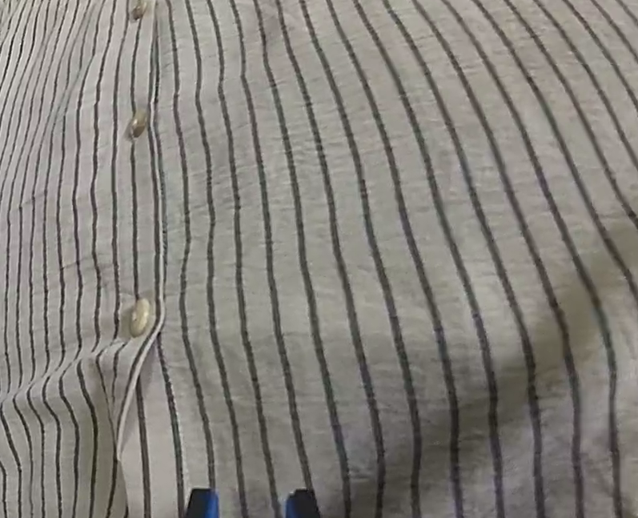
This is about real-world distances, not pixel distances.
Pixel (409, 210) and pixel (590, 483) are 8.8 centimeters apart.
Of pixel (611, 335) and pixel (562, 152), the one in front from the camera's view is pixel (611, 335).
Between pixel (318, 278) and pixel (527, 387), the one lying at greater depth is pixel (318, 278).
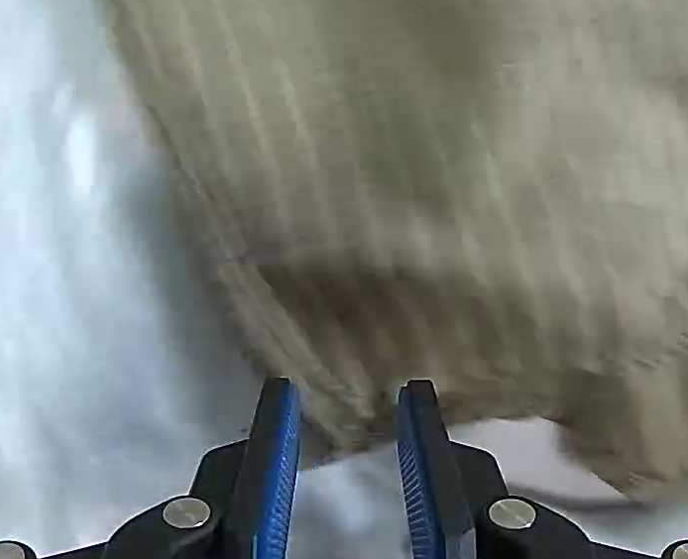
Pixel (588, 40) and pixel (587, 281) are 5.9 centimeters apart.
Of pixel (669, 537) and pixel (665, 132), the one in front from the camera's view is pixel (665, 132).
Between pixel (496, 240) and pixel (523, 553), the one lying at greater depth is pixel (496, 240).
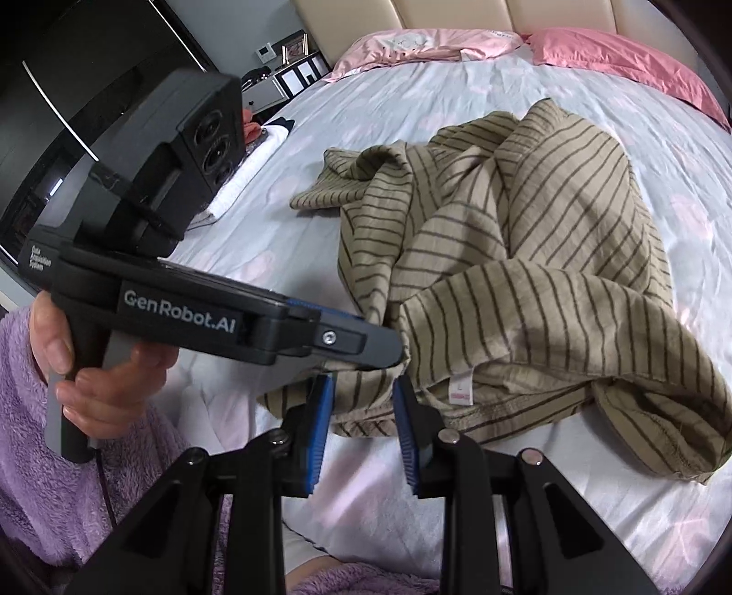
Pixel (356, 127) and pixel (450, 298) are 46.4 centimeters apart.
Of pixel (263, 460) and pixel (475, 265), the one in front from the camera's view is pixel (263, 460).
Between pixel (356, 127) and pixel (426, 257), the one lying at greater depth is pixel (356, 127).
